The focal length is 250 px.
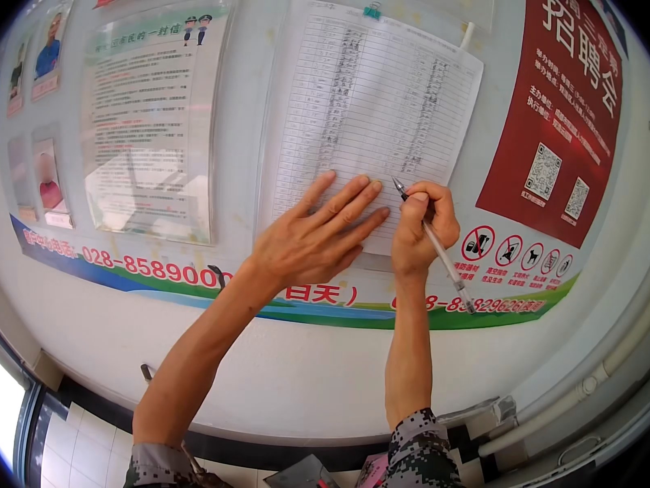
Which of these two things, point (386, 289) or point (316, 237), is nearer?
point (316, 237)

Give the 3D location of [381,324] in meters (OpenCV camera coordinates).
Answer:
(0.103, 0.144, 0.423)

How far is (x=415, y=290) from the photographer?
280mm

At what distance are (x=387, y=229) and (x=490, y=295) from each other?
0.946 ft

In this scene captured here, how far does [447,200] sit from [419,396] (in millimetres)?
268

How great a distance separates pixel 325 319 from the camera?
39.3cm

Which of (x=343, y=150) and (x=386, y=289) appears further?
(x=386, y=289)

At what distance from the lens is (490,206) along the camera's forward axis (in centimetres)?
29.0

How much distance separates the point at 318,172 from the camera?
251 millimetres

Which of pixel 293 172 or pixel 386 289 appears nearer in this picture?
pixel 293 172

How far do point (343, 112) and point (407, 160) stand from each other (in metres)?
0.086

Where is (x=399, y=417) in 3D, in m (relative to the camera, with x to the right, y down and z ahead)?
(0.112, 0.257, 0.292)

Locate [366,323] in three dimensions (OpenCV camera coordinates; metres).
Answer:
(0.072, 0.137, 0.413)

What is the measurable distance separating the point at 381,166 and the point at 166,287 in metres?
0.369

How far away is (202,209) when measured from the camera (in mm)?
265

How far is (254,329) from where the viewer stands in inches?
16.31

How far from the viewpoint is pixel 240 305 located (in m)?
0.254

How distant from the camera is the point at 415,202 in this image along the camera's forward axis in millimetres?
224

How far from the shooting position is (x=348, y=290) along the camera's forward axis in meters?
0.359

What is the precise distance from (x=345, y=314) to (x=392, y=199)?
0.203 m

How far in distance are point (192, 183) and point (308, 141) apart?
137 mm
